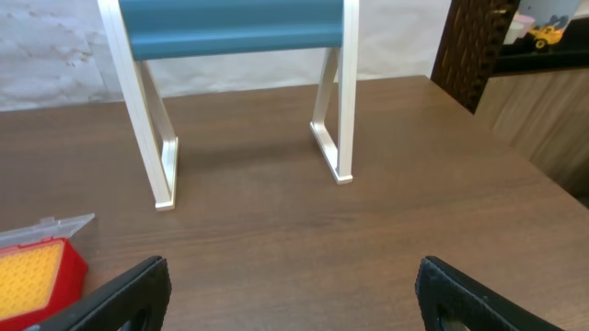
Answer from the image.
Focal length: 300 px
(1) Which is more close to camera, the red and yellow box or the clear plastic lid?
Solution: the red and yellow box
